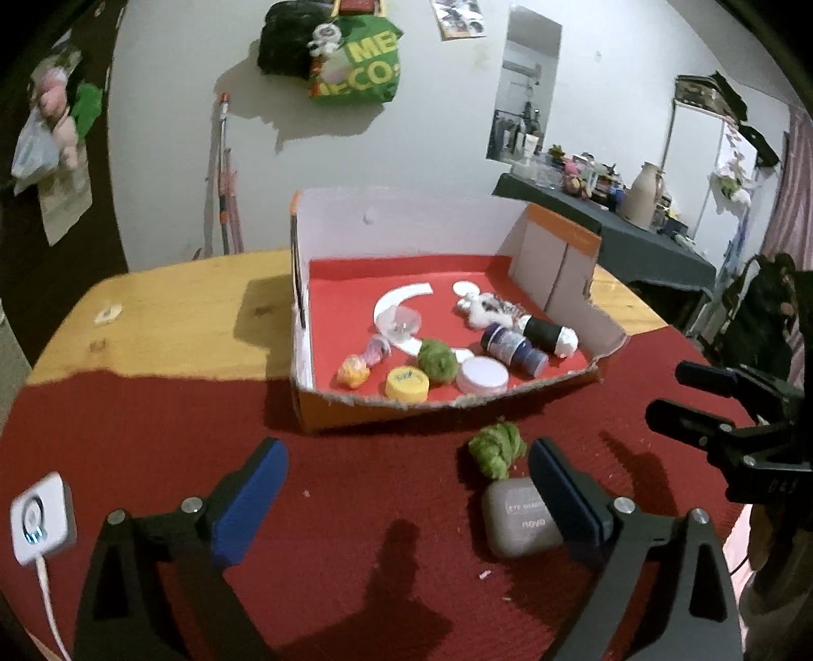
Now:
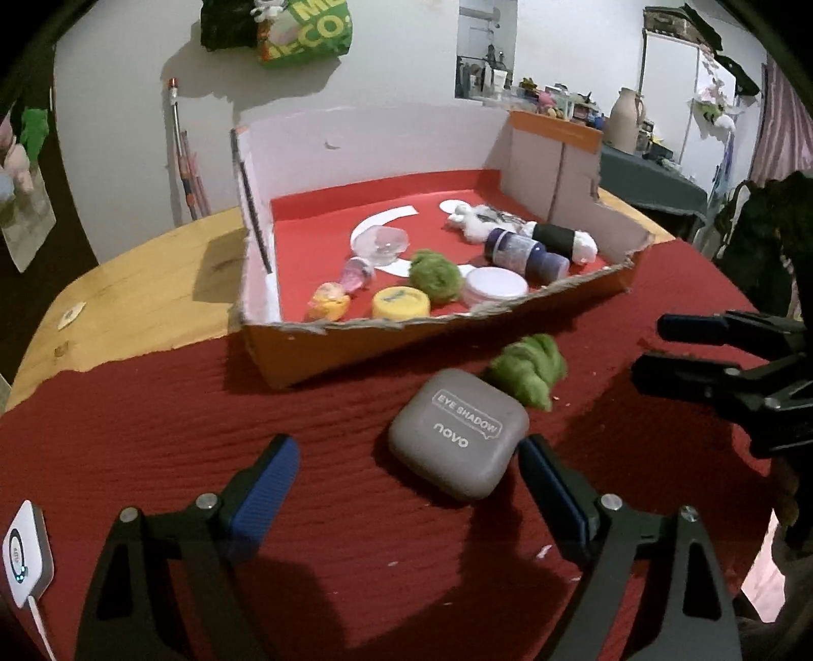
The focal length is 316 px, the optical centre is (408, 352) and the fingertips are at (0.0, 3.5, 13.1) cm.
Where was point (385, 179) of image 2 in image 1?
[410, 255]
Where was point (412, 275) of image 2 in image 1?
[420, 359]
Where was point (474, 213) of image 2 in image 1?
[480, 301]
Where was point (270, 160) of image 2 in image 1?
[314, 226]
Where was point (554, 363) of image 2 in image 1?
[517, 446]
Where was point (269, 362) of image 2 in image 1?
[308, 417]
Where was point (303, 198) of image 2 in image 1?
[337, 263]
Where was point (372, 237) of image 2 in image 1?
[392, 315]
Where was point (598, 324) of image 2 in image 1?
[565, 412]
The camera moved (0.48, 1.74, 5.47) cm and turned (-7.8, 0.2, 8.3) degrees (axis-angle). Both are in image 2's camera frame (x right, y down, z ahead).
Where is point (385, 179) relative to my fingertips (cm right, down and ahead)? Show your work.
In image 1: (410, 255)
Lens distortion: too large to triangulate
Depth by eye ≈ 28.2 cm
Right of the camera ≈ -2.3 cm
Down from the camera ≈ -17.4 cm
From the fingertips = (right, down, depth) − fingertips = (-2.3, -17.4, 28.2) − (0.0, 3.5, 13.1) = (-2.3, -20.9, 15.1) cm
Between the fingers? no
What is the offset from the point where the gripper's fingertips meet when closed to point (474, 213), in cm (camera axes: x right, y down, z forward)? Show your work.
In image 1: (480, 301)
Lens distortion: too large to triangulate
Depth by eye ≈ 25.6 cm
Right of the camera ≈ 5.9 cm
Down from the camera ≈ -12.3 cm
From the fingertips = (right, down, depth) − fingertips = (5.9, -12.3, 25.6) − (0.0, 3.5, 13.1) = (5.9, -15.8, 12.5) cm
Between the fingers? no
